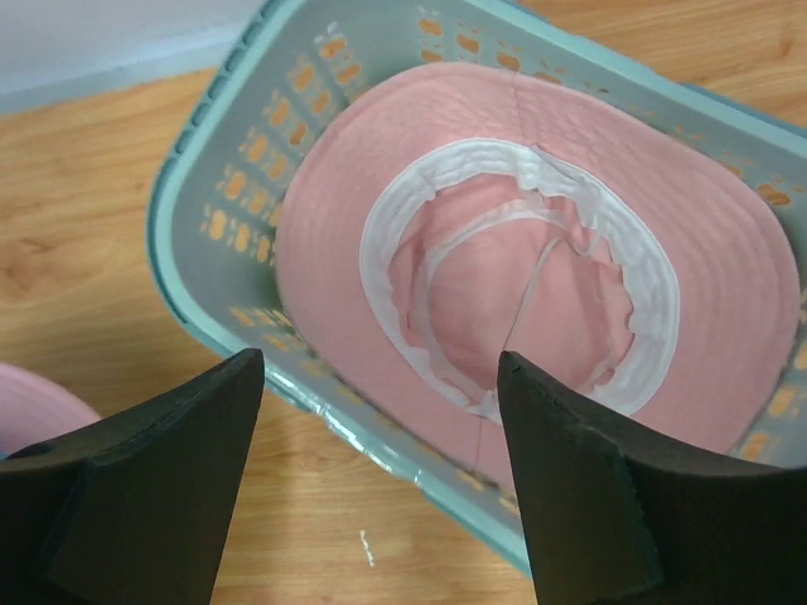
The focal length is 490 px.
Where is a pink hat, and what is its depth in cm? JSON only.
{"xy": [481, 211], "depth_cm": 35.2}
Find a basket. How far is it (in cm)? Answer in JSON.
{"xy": [307, 56], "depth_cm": 24.3}
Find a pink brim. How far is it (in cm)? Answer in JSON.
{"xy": [721, 238], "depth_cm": 22.7}
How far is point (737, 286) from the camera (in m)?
0.226
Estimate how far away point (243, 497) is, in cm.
37.7
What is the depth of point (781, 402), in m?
0.203
